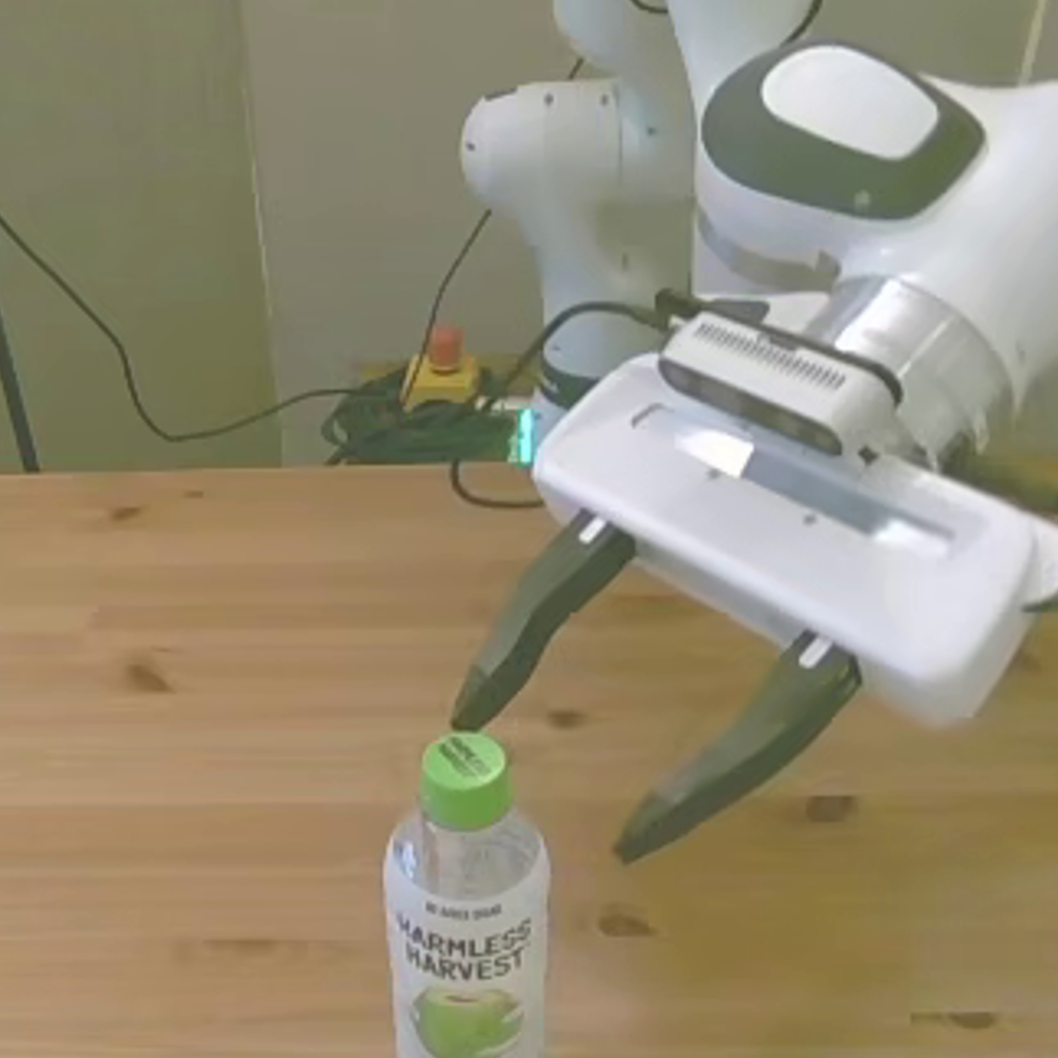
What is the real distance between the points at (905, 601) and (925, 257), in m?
0.141
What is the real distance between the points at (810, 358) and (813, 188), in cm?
7.3
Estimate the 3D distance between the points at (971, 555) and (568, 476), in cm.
15.9
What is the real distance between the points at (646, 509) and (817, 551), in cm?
7.0
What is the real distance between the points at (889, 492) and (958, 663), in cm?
7.4
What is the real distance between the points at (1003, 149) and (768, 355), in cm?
12.1
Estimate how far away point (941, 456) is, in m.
0.458
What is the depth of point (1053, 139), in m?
0.486
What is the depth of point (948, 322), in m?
0.460
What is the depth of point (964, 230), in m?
0.476
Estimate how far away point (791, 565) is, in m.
0.450
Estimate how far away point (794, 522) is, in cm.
46.0
